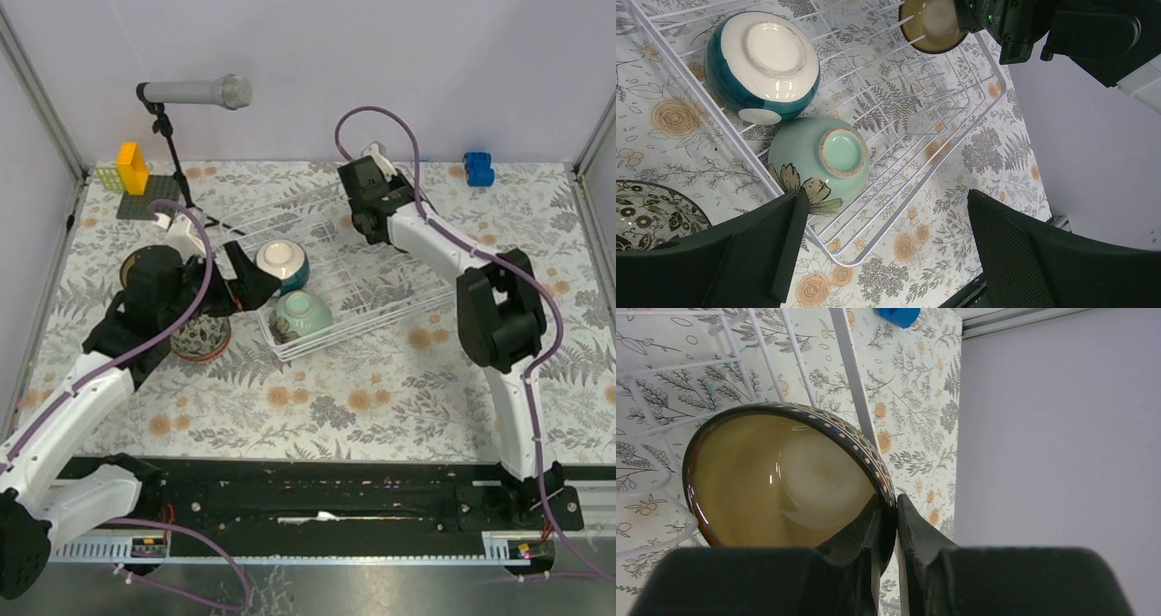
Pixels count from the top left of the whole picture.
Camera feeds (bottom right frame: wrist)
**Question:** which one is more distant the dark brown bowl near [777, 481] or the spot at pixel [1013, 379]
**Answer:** the spot at pixel [1013, 379]

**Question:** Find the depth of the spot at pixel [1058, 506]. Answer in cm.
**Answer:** 46.8 cm

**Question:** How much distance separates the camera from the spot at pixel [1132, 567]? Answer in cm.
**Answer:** 41.2 cm

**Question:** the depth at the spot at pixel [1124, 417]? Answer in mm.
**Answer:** 406 mm

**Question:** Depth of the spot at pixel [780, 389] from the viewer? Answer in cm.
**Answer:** 23.9 cm

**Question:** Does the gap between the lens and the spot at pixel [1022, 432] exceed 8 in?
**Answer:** yes

